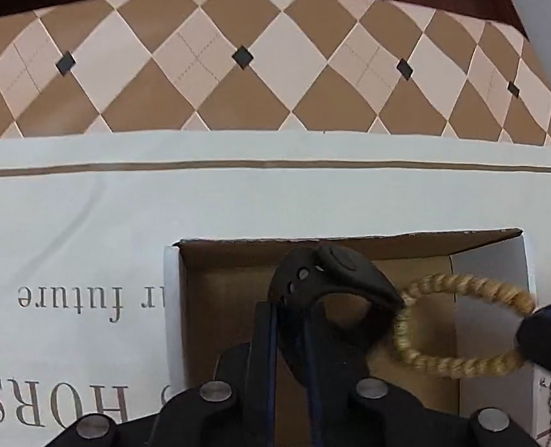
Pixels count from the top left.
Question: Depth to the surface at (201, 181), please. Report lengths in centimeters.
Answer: 22.6 cm.

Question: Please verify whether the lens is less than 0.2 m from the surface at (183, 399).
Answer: Yep.

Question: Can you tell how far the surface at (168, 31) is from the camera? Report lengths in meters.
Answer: 0.239 m.

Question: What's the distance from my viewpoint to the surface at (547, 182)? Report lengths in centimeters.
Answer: 28.3 cm.

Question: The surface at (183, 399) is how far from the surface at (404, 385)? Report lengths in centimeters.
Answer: 18.6 cm.

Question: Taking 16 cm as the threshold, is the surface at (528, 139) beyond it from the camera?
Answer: Yep.

